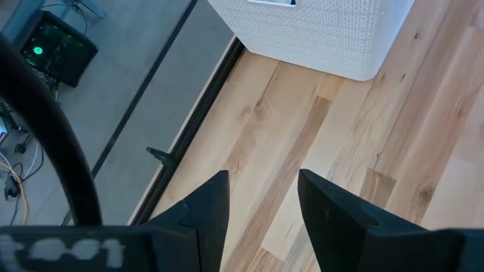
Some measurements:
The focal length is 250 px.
Question: Does the end effector have to travel left to line up with the basket at (325, 30)?
Answer: No.

Question: Suppose you drive the end effector forward by 0.41 meters. Would you still come up short of the basket at (325, 30)?
Answer: No.

Question: In the wrist-mounted camera's picture, how far above or below the tool's aim does the basket at (325, 30) appear? Answer in m.
Answer: 0.079 up

